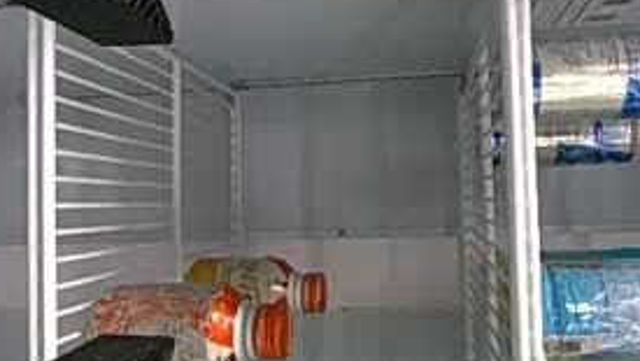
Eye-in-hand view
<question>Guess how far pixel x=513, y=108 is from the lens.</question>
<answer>Looking through the camera, pixel x=513, y=108 is about 25.5 centimeters away.</answer>
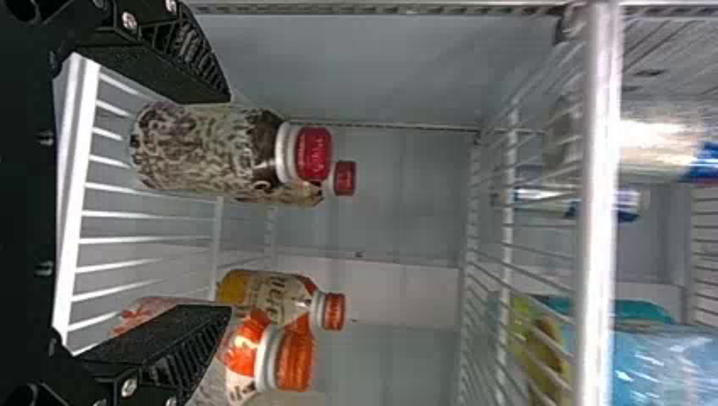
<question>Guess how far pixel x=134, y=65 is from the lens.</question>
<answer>Looking through the camera, pixel x=134, y=65 is about 12.8 centimeters away.</answer>
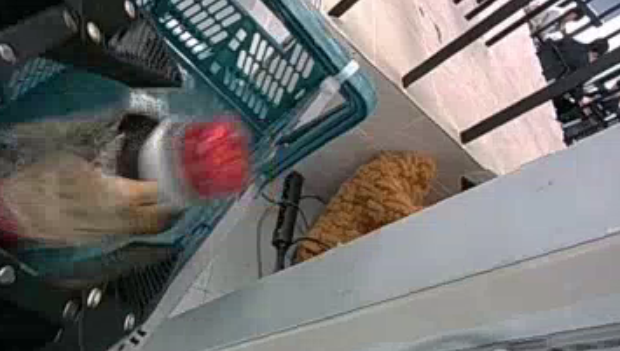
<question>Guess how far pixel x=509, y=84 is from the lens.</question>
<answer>Looking through the camera, pixel x=509, y=84 is about 223.5 centimeters away.</answer>
